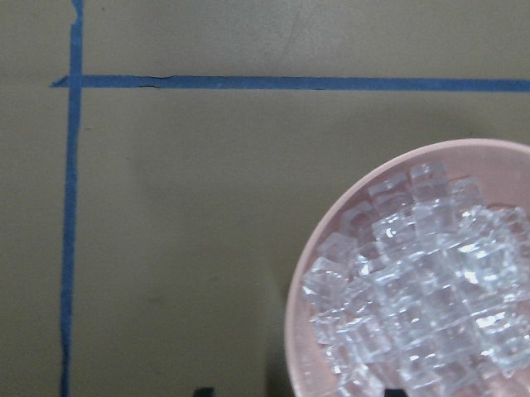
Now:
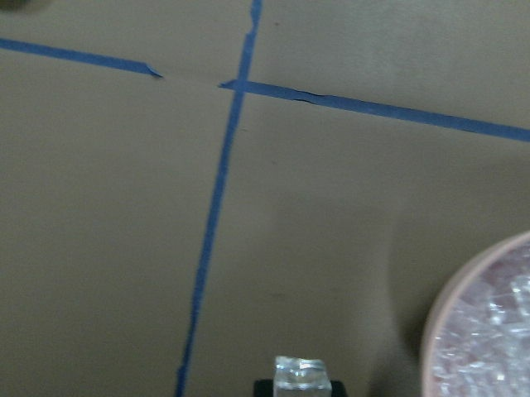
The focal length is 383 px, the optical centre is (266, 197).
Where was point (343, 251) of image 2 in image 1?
[217, 236]
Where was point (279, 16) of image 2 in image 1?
[104, 0]
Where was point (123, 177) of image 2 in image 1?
out of view
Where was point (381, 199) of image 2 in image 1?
[245, 175]
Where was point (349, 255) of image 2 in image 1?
[224, 238]
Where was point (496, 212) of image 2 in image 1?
[357, 166]
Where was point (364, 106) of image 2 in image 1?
[211, 81]
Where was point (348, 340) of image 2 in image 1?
[239, 327]
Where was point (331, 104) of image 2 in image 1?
[177, 85]
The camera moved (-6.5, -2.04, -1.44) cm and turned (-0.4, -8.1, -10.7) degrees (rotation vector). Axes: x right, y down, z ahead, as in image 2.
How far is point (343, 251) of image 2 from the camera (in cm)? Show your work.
Same point in image 1: (217, 236)
Lens distortion: small
With the camera's turn undone = (217, 236) rotated by (0.4, 8.1, 10.7) degrees = (265, 228)
Disparity in x = 265 - 343 = -78 px
Pixels from centre = 265 - 266 = -1 px
Depth = (focal length * move right - pixels from centre * move ahead) / disparity = (383 * (-6.5) - (-1) * (-1.44)) / (-78) = (-2489.5 - 1.44) / (-78) = -2490.94 / (-78) = 31.9 cm
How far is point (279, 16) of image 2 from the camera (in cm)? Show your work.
Same point in image 1: (104, 0)
Lens distortion: small
With the camera's turn undone = (104, 0) rotated by (0.4, 8.1, 10.7) degrees = (201, -16)
Disparity in x = 201 - 279 = -78 px
Pixels from centre = 201 - 266 = -65 px
Depth = (focal length * move right - pixels from centre * move ahead) / disparity = (383 * (-6.5) - (-65) * (-1.44)) / (-78) = (-2489.5 - 93.6) / (-78) = -2583.1 / (-78) = 33.1 cm
